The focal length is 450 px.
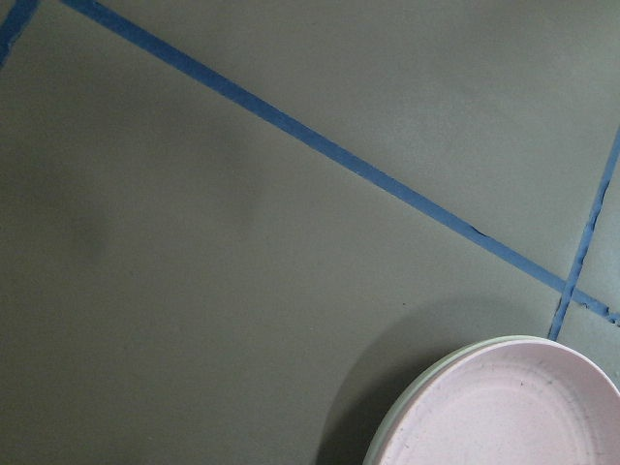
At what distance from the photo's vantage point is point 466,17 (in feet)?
1.05

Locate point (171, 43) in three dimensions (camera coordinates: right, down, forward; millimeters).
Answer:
(-78, -108, 254)

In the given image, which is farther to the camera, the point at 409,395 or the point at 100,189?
the point at 409,395

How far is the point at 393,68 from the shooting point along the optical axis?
0.30 meters

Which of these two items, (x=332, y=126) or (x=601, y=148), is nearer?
(x=332, y=126)

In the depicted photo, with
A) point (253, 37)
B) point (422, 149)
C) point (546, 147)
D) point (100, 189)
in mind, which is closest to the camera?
point (100, 189)

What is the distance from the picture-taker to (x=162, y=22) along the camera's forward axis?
25.2 cm

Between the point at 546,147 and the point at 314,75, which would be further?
the point at 546,147

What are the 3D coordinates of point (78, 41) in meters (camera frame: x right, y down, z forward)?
(-0.122, -0.103, 0.237)

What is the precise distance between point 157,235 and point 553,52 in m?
0.32

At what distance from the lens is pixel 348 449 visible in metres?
0.29

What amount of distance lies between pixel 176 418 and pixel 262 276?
92 mm

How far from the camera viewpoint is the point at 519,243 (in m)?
0.34

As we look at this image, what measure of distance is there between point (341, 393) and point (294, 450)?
0.144 feet

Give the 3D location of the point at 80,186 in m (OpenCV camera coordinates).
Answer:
(-0.121, -0.026, 0.237)

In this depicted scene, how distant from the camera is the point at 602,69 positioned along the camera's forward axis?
0.36 metres

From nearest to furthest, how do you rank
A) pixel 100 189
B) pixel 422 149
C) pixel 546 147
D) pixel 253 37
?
pixel 100 189, pixel 253 37, pixel 422 149, pixel 546 147

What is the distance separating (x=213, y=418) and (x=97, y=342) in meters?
0.08

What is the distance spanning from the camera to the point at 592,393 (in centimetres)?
32.5

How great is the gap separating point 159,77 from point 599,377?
353mm

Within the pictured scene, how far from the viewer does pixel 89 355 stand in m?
0.24

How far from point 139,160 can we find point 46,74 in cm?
6.2

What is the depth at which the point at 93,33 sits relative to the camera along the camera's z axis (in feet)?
0.79
